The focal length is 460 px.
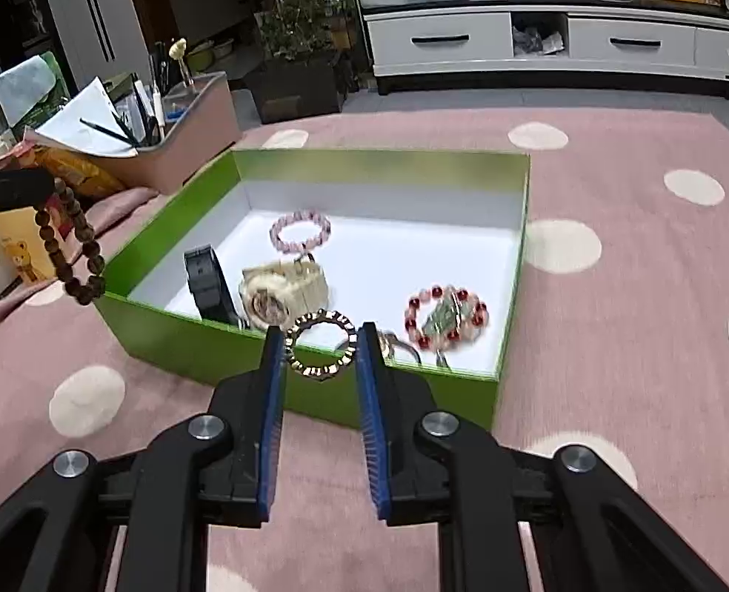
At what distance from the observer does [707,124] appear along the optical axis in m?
0.442

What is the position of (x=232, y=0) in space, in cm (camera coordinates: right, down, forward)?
(-106.9, -241.3, 306.9)

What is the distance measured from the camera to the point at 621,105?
1490 millimetres

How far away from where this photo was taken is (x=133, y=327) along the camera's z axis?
284 mm

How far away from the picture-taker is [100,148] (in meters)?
0.461

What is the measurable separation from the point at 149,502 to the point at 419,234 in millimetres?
343

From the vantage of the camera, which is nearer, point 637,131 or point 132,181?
point 637,131

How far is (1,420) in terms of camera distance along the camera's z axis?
11.07 inches

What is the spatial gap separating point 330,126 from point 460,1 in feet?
4.512

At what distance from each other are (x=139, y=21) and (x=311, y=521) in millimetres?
2834

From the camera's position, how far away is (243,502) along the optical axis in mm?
69

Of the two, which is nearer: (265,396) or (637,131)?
(265,396)

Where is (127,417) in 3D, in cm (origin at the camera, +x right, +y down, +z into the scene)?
(-16.3, 9.2, 28.3)

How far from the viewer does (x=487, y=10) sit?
1.479 metres

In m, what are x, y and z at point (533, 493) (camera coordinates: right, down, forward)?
(0.031, 0.037, 0.073)

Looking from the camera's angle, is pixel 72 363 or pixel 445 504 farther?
pixel 72 363

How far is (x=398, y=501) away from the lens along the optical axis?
0.071 metres

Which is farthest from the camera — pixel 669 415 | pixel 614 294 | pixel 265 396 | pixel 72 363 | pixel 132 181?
pixel 132 181

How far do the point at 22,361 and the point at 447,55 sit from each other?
1.813 metres

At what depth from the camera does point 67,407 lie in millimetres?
291

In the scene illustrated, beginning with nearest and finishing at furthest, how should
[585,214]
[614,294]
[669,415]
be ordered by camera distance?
1. [669,415]
2. [614,294]
3. [585,214]

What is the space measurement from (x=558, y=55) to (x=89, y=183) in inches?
69.94

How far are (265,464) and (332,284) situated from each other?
0.281 m
